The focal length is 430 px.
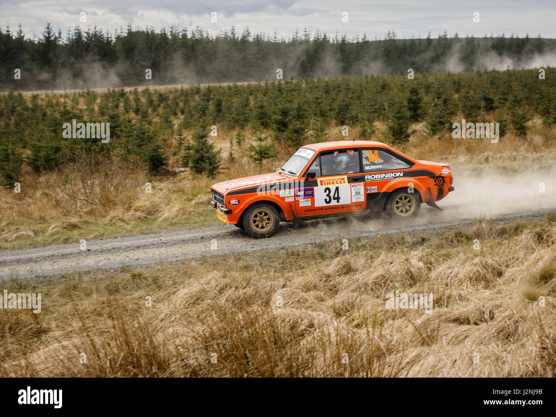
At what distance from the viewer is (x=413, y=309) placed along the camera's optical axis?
5.02 meters

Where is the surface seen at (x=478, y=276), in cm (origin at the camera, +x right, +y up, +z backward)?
(275, -93, -590)

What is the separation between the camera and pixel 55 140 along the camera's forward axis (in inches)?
686

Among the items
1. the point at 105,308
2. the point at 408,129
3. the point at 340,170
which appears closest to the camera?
the point at 105,308

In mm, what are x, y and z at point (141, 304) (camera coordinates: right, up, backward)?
(-1819, -1278, -5748)

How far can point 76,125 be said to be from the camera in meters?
17.9

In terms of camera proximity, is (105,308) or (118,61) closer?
(105,308)

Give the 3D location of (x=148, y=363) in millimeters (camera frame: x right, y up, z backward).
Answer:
(-1021, -1228, -3411)

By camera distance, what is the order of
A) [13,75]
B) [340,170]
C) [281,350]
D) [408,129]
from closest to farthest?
[281,350], [340,170], [408,129], [13,75]

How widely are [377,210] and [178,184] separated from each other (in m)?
7.26

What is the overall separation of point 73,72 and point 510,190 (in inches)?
2495

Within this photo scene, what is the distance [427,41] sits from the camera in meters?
79.2

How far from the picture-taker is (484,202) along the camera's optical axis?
1050cm

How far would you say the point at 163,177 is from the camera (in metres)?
16.4

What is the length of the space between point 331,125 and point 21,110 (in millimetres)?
23751

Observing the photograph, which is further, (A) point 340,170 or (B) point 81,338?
(A) point 340,170

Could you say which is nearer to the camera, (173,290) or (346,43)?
(173,290)

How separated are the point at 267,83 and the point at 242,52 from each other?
109 feet

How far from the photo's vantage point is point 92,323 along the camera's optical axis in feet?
15.2

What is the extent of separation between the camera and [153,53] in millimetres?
68852

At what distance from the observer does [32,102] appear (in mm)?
36043

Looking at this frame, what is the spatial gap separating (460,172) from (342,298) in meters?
9.78
